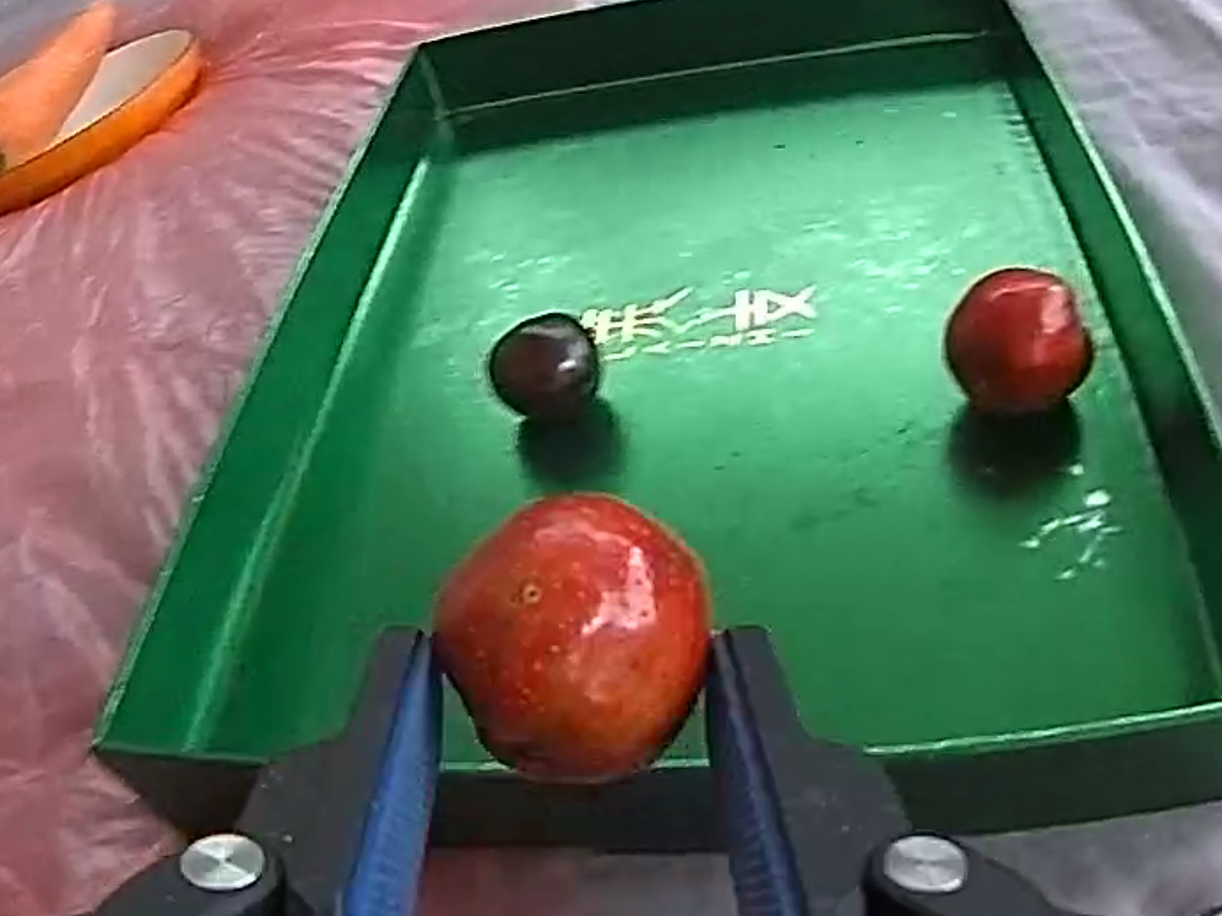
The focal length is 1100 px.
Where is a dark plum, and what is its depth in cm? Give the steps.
Pixel: (543, 363)
Endpoints: (509, 410), (590, 328)
Span in the image = √((590 - 509)² + (410 - 328)²) = 115 px
Actual span ≈ 2.8 cm
Distance = focal length · actual span / span in the image = 1100 · 2.8 / 115 = 26.8 cm
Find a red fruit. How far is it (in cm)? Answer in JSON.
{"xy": [1017, 338], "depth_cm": 22.2}
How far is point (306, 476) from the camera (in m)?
0.283
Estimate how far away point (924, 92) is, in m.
0.348
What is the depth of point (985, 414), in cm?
23.9
